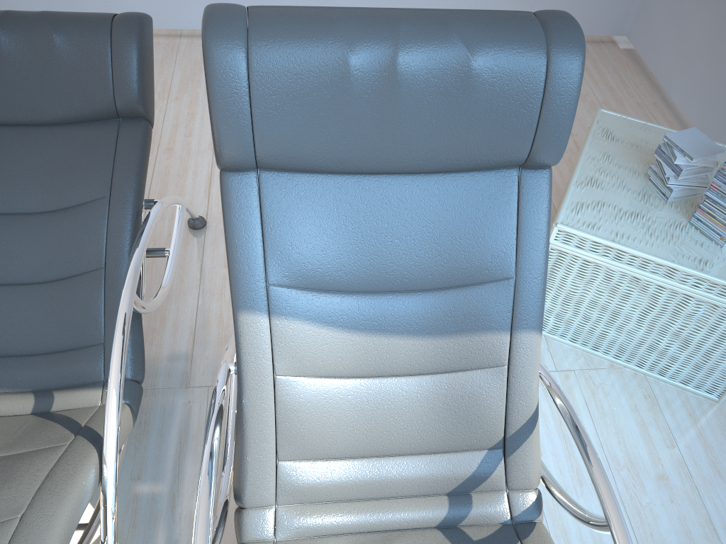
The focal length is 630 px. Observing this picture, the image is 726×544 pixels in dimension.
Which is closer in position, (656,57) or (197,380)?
(197,380)

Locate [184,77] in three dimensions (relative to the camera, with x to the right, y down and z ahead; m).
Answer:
(-0.93, -1.01, 3.27)

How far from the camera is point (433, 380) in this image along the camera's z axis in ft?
4.69

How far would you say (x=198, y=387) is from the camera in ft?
6.74

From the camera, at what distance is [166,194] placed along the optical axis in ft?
8.74

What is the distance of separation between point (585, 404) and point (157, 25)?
296 cm

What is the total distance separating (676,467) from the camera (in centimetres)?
197

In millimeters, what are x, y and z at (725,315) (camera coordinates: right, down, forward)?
(1096, 132, 1900)

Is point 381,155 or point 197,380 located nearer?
point 381,155

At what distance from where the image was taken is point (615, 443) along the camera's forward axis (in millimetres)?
2015

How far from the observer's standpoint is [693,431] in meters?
2.06

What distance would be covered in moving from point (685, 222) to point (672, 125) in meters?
1.53

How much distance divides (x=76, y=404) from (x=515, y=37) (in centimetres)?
135

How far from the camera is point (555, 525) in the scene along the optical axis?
1.83 metres

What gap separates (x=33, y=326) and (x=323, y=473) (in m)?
0.89

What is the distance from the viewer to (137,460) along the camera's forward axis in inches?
73.9

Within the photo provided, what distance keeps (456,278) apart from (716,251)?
1018mm

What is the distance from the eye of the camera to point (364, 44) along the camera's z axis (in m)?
1.16

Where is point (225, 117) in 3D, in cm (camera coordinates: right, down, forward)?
(-26, -29, 118)

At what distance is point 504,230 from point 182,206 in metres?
1.25

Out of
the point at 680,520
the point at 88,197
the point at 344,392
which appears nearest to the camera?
the point at 344,392

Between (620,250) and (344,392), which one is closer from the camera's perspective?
(344,392)

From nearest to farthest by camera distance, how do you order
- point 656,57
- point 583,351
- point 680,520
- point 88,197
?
1. point 88,197
2. point 680,520
3. point 583,351
4. point 656,57
